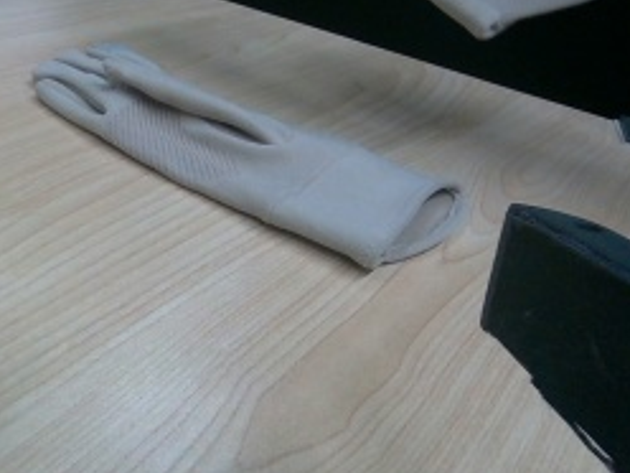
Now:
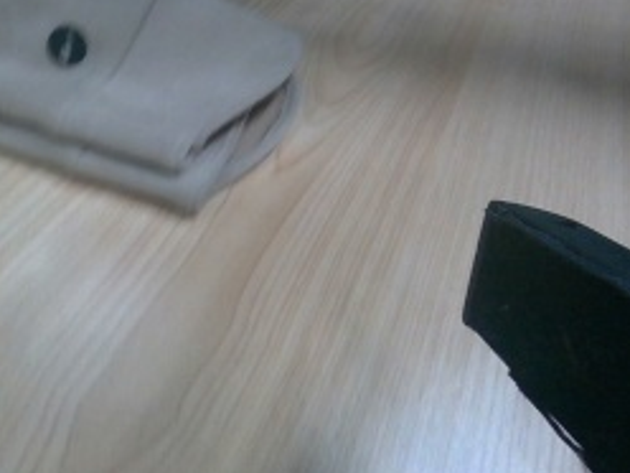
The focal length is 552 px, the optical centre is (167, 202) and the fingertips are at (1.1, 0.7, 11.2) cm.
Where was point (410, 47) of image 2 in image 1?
[576, 191]
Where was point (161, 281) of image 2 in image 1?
[336, 320]
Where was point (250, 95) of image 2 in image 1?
[419, 190]
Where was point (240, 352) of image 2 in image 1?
[406, 390]
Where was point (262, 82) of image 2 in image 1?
[432, 182]
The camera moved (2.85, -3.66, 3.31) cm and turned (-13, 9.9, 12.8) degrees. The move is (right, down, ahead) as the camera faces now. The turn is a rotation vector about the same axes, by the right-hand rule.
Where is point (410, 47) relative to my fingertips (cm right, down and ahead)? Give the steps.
Match in image 1: (576, 191)
Lens distortion: small
With the camera's turn undone = (576, 191) rotated by (13, -9.9, -12.8) degrees = (434, -5)
Shift in y = -5 − 47 = -52 px
Pixels from centre = -5 − 202 = -207 px
Depth = (focal length × move down − pixels from centre × move ahead) / shift = (552 × (-3.66) − (-207) × 3.31) / (-52) = (-2020.32 − (-685.17)) / (-52) = -1335.15 / (-52) = 25.7 cm
Right of the camera = (x − centre x) × depth / focal length = (410 − 167) × 25.7 / 552 = 11.3 cm
Down from the camera = (y − centre y) × depth / focal length = (47 − 202) × 25.7 / 552 = -7.2 cm
From the fingertips = (right, down, depth) − fingertips = (11.3, -7.2, 25.7) − (1.1, 0.7, 11.2) = (10.2, -7.9, 14.5) cm
Would the fingertips close on that exact spot? no
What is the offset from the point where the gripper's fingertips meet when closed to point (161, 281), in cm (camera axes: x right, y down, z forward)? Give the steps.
Match in image 1: (336, 320)
Lens distortion: small
With the camera's turn undone = (336, 320) rotated by (13, -9.9, -12.8) degrees = (242, 164)
Shift in y = 164 − 281 = -117 px
Pixels from centre = 164 − 202 = -38 px
Depth = (focal length × move down − pixels from centre × move ahead) / shift = (552 × (-3.66) − (-38) × 3.31) / (-117) = (-2020.32 − (-125.78)) / (-117) = -1894.54 / (-117) = 16.2 cm
Right of the camera = (x − centre x) × depth / focal length = (161 − 167) × 16.2 / 552 = -0.2 cm
Down from the camera = (y − centre y) × depth / focal length = (281 − 202) × 16.2 / 552 = 2.3 cm
From the fingertips = (right, down, depth) − fingertips = (-0.2, 2.3, 16.2) − (1.1, 0.7, 11.2) = (-1.3, 1.6, 5.0) cm
Would the fingertips close on that exact spot? no
